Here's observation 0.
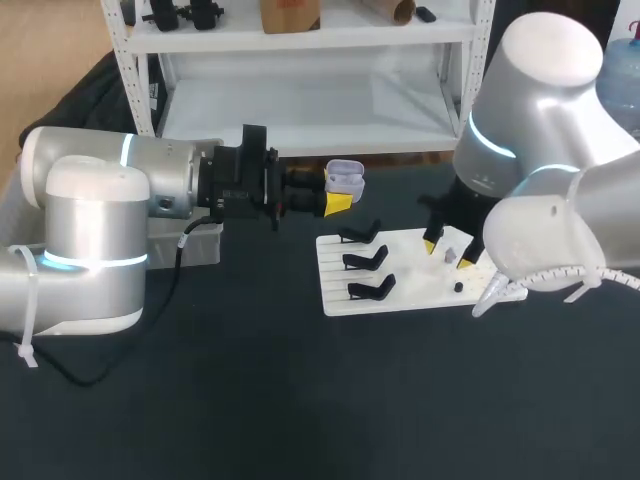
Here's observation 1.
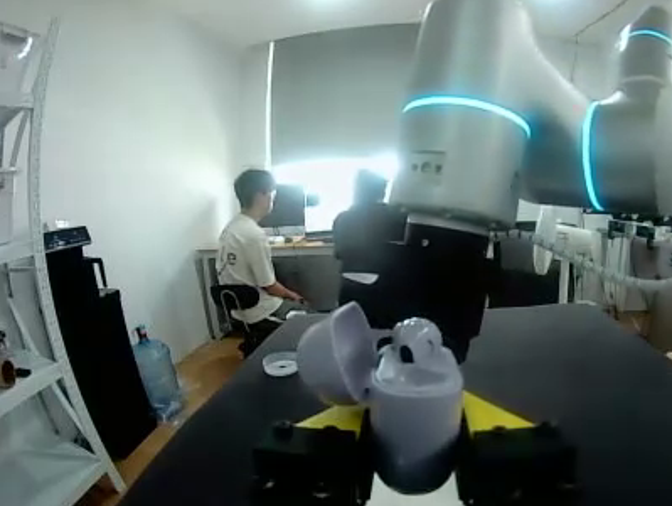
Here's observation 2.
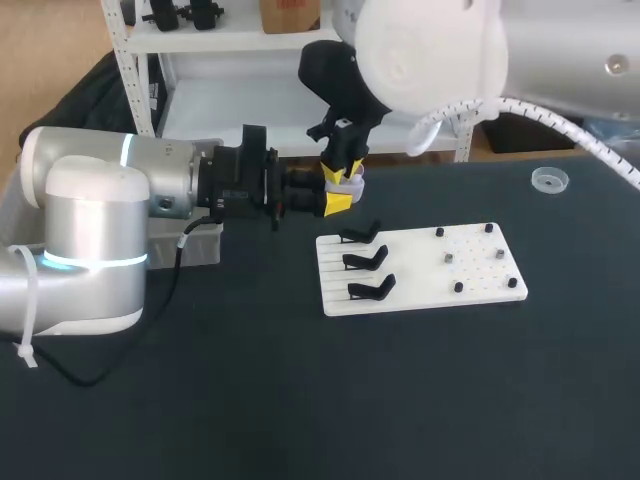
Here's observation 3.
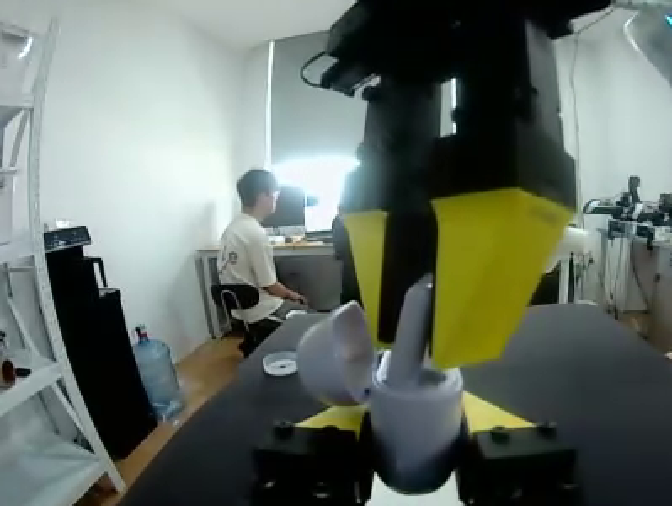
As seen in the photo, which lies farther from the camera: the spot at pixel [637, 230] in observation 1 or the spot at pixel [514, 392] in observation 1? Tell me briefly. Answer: It's the spot at pixel [637, 230] in observation 1.
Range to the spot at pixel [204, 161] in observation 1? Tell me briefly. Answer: 257 centimetres or so.
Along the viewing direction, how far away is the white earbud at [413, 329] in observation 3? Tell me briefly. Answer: 8 centimetres from the camera.
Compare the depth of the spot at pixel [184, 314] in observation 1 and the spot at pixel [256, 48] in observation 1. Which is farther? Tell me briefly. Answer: I'd go with the spot at pixel [256, 48] in observation 1.
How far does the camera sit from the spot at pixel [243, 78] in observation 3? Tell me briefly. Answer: Maybe 294 centimetres.
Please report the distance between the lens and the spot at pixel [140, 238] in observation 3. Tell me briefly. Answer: Depth: 198 centimetres.
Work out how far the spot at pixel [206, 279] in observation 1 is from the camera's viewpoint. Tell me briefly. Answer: Depth: 256 centimetres.
